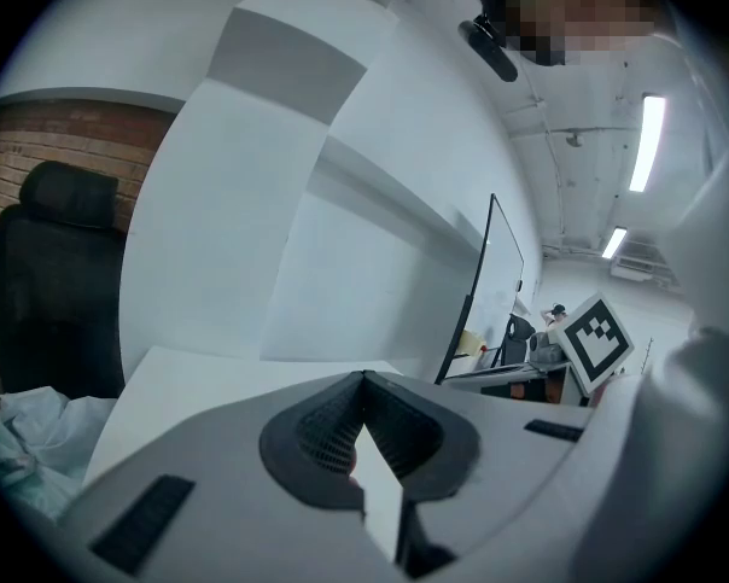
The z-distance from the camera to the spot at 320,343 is 77.7 cm.
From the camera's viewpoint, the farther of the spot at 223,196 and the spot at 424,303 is the spot at 424,303.
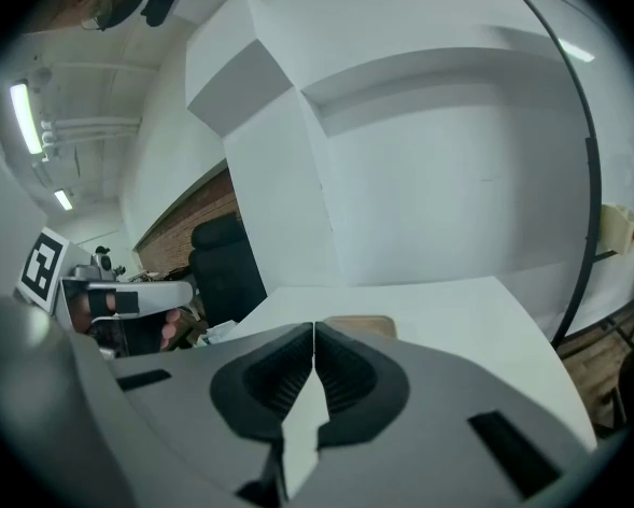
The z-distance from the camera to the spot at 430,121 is 40.2 cm.
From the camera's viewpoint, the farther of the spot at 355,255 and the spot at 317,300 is the spot at 355,255.
